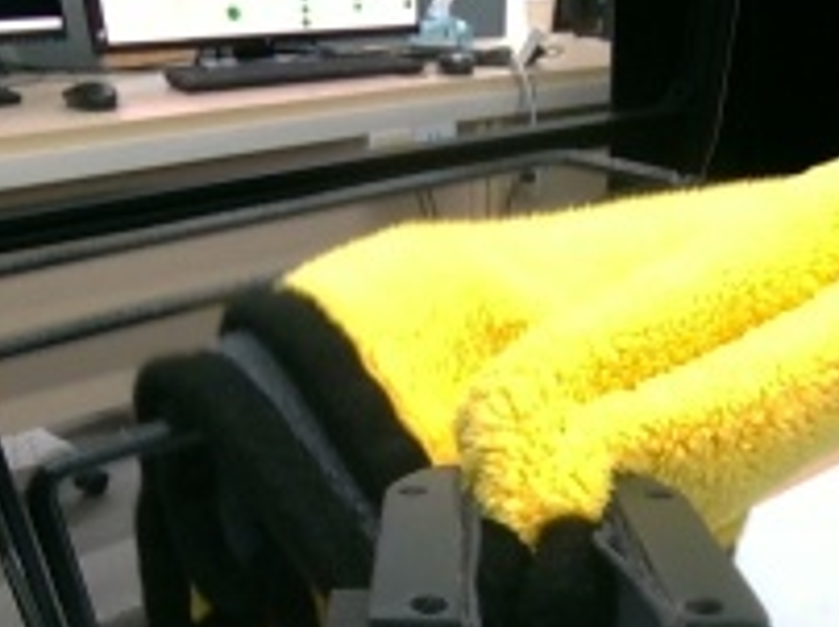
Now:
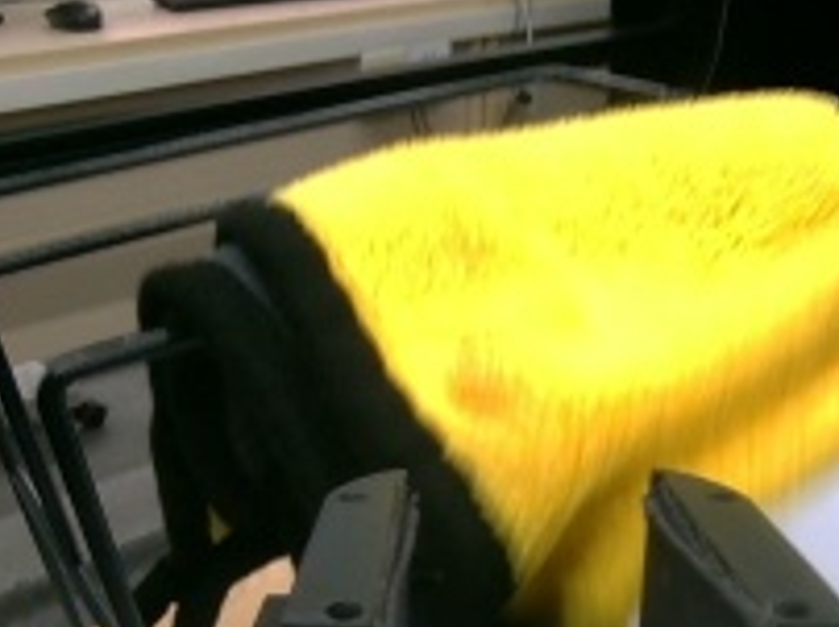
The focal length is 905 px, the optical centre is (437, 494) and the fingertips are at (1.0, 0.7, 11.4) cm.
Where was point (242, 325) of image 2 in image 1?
[249, 423]
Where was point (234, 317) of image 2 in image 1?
[240, 415]
